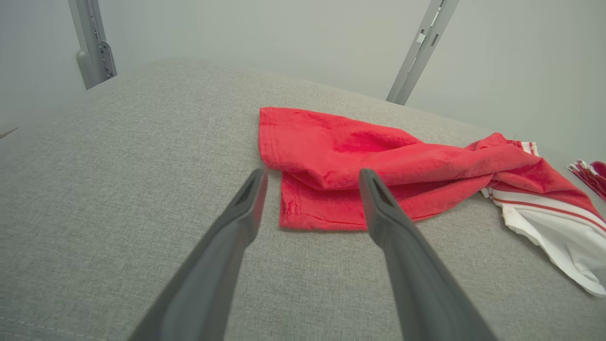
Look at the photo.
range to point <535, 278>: 0.217 metres
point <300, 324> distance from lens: 0.160 metres
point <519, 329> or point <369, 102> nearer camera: Point <519, 329>
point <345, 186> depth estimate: 0.212 metres
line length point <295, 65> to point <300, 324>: 0.740 metres
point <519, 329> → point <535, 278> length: 0.062 metres
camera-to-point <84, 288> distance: 0.146 metres
